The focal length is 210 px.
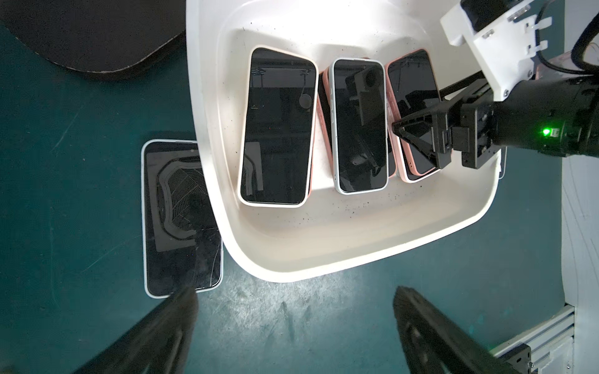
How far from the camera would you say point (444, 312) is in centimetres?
36.5

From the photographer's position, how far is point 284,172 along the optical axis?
0.713 ft

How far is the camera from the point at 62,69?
0.186 m

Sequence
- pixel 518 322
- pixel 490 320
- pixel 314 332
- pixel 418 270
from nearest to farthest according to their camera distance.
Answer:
pixel 314 332, pixel 418 270, pixel 490 320, pixel 518 322

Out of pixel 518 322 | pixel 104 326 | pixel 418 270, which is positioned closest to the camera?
pixel 104 326

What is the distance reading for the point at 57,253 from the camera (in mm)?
189

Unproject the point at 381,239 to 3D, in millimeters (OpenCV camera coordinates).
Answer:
(95, 62, 234)

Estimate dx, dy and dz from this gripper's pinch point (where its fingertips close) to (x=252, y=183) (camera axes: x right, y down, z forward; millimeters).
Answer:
(-43, -48, 112)

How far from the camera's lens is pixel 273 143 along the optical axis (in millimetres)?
212

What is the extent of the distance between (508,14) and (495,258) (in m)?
0.421

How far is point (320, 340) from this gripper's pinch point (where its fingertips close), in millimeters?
246

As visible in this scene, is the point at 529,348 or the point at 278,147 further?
the point at 529,348

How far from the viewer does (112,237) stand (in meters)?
0.203

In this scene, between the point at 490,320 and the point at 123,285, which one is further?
the point at 490,320

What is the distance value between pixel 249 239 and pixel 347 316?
199 mm

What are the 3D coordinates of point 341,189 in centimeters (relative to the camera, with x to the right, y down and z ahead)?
(5.3, 0.9, 24.7)

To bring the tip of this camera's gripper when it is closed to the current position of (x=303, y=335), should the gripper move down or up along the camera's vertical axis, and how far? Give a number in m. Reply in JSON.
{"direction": "down", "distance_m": 0.141}

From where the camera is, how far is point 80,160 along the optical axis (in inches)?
7.55

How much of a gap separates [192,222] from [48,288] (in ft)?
0.420

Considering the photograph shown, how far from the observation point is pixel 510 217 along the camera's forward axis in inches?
16.53

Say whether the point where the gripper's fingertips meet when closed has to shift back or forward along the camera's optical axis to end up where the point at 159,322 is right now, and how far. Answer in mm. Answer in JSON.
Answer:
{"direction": "back", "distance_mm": 23}

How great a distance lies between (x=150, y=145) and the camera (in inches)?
8.15

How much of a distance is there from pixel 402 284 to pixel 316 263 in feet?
0.715

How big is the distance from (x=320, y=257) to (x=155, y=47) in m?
0.240

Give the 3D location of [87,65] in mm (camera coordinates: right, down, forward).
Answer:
(-177, -92, 177)

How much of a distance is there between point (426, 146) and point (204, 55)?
0.805ft

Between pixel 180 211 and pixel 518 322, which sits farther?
pixel 518 322
